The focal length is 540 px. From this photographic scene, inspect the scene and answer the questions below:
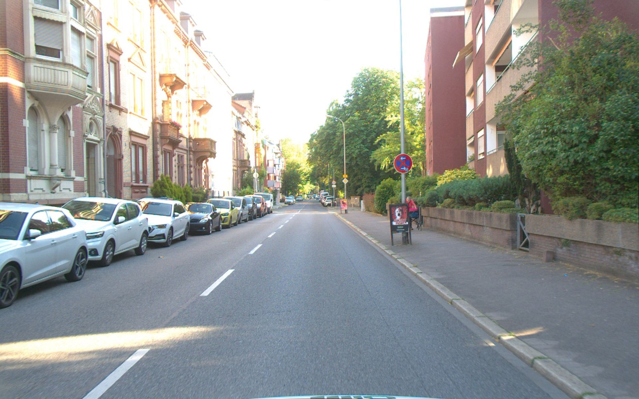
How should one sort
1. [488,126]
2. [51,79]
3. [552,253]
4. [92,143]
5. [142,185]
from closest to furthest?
[552,253]
[51,79]
[92,143]
[488,126]
[142,185]

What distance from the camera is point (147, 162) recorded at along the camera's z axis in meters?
32.1

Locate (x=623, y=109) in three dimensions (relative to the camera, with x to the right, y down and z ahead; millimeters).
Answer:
(4966, -1371, 8927)

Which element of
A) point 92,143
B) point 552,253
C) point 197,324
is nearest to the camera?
point 197,324

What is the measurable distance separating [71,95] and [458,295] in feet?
54.7

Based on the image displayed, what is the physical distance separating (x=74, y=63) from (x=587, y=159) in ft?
58.1

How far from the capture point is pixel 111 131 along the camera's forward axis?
26591 millimetres

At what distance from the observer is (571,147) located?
1014 cm

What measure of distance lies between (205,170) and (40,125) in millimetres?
31289

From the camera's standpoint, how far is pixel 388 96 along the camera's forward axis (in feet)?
248

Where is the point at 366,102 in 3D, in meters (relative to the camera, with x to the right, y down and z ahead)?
(5.91, -12.72, 76.37)

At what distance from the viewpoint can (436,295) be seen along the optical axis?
28.3 ft

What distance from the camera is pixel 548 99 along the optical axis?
10.5 m

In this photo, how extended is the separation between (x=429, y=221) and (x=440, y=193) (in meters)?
2.26

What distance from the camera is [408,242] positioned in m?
17.1

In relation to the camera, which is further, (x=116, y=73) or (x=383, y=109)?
(x=383, y=109)

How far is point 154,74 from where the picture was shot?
33422mm

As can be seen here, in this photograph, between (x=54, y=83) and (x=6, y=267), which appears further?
(x=54, y=83)

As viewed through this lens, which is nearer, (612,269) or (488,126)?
(612,269)

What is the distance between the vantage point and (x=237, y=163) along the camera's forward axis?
229ft

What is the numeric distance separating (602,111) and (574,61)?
1.49 m

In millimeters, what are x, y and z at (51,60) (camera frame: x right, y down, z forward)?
(-9386, -4456, 18462)

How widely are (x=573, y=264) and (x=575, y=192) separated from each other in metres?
1.45
